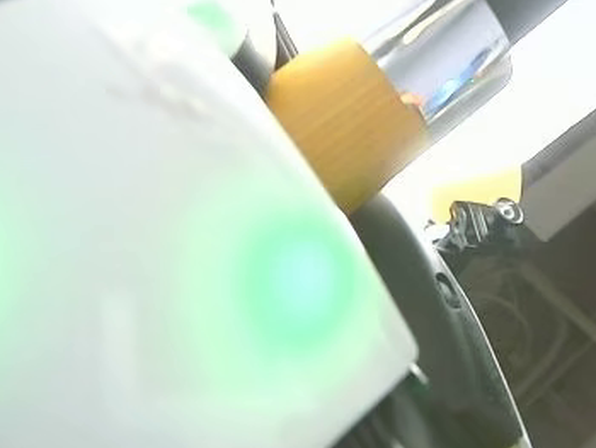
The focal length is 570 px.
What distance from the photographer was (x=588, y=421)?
2040 mm

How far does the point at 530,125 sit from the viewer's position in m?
0.702

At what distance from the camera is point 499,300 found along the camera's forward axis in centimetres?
228.8

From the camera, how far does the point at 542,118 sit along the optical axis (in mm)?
699

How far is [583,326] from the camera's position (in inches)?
85.19
